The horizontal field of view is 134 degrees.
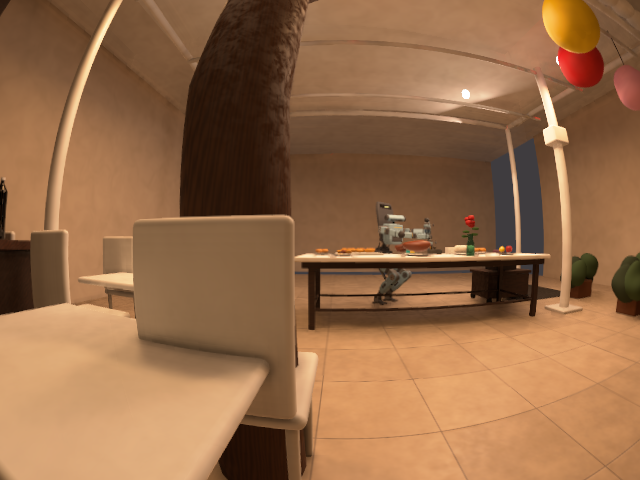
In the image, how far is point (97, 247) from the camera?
3408mm

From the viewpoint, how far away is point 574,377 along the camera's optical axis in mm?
1098

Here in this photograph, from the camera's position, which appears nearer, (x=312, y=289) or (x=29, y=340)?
(x=29, y=340)

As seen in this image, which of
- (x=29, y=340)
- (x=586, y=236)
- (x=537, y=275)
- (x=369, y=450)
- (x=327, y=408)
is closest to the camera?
(x=29, y=340)

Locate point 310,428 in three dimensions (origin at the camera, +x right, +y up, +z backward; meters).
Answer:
(-0.037, -0.743, -0.904)

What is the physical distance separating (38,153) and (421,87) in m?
6.129

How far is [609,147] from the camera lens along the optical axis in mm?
3275

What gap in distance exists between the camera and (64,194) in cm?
266.2

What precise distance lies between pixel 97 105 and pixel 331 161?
7596mm

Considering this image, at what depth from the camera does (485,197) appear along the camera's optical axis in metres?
9.043

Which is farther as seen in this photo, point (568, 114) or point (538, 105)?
point (568, 114)

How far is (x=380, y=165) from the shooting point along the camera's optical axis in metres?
9.331

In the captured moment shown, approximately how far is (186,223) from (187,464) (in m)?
0.454

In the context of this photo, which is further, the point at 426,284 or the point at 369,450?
the point at 426,284

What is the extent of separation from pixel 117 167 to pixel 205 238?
15.870ft

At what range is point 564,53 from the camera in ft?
5.609

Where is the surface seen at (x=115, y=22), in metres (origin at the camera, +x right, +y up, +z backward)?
(-3.058, 3.253, -2.334)

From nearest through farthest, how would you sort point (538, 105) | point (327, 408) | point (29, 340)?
point (29, 340) < point (327, 408) < point (538, 105)

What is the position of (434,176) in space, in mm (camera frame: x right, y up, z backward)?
(4162, 2308, -9195)

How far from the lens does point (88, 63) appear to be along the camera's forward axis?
4.242 feet

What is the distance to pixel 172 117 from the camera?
210.53 inches

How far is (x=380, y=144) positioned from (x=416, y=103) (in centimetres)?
359.0

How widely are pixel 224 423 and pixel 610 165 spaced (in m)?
7.321
